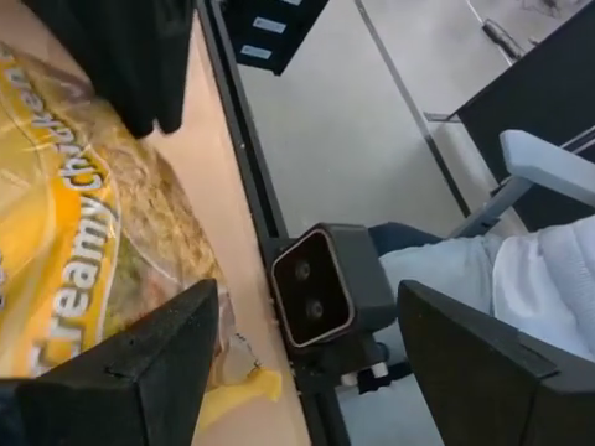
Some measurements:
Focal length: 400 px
please estimate depth for the point at (546,207)
Answer: Maybe 161.7 cm.
please estimate depth for the point at (342,87)
Answer: Maybe 198.7 cm.
please estimate depth for the point at (238,183)
Answer: Maybe 22.4 cm.
please estimate depth for the point at (309,264)
Answer: Maybe 17.3 cm.
please estimate depth for the point at (104,45)
Answer: Maybe 13.0 cm.
please estimate depth for the point at (0,275)
Answer: Maybe 8.0 cm.
